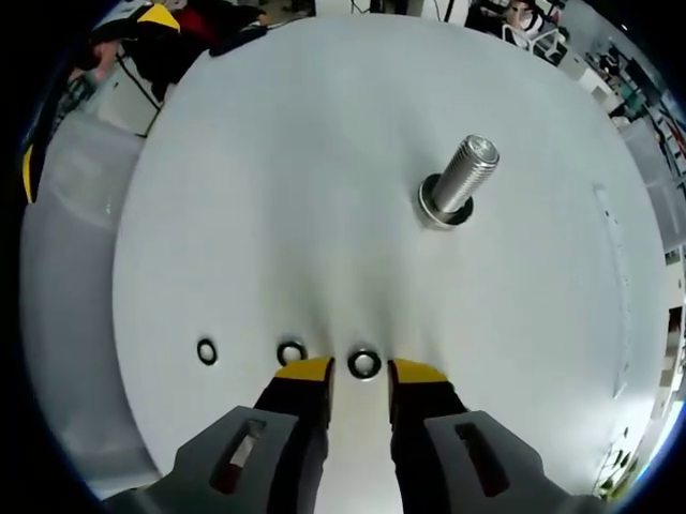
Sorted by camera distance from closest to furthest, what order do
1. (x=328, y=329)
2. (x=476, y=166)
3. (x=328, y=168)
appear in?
(x=476, y=166) → (x=328, y=329) → (x=328, y=168)

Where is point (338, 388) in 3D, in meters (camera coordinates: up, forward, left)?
(-0.074, 0.119, 0.007)

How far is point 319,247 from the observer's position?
5.38 inches

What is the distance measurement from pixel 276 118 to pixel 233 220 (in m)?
0.100

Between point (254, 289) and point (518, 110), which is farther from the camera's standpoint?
point (518, 110)

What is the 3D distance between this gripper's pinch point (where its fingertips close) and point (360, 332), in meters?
0.022

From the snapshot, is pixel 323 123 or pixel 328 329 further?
pixel 323 123

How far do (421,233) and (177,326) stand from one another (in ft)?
0.605

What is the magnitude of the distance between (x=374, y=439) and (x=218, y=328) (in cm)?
12.4

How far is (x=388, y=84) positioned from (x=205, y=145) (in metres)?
0.185

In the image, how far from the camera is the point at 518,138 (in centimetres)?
15.7

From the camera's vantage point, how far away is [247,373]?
121 mm

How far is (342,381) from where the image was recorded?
0.120 meters

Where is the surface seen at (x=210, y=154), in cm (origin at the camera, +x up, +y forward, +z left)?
(9.6, 15.7, 12.4)

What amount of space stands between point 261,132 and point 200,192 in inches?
2.78

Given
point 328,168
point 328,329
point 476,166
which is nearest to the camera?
point 476,166

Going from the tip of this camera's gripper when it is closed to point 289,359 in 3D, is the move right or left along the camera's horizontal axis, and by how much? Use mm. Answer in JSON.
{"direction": "left", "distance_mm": 40}

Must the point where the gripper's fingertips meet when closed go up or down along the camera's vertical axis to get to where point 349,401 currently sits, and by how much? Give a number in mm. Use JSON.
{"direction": "down", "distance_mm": 20}

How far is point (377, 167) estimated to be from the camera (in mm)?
148

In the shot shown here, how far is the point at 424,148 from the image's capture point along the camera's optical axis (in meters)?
0.151

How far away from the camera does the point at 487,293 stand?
0.129 metres

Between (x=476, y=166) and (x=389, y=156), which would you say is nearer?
(x=476, y=166)

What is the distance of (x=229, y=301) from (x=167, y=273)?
2.65 inches

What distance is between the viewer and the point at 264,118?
0.535 ft

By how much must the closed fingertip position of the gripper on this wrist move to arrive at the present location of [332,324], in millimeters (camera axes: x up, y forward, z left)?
(26, 2, 14)

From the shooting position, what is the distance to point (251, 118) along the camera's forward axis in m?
0.164

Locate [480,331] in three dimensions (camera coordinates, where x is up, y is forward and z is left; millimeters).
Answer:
(-44, 124, -83)
